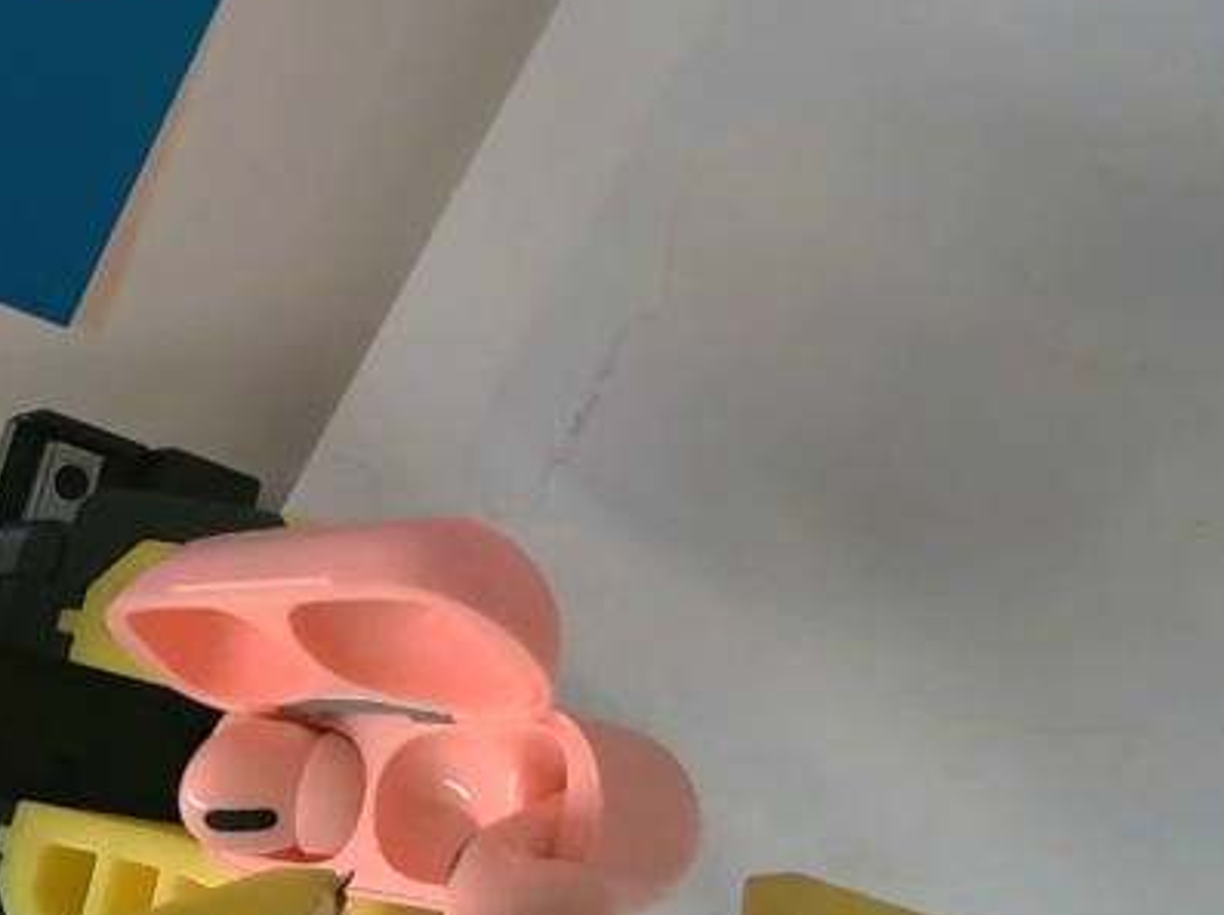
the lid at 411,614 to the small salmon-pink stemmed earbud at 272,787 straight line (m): 0.03
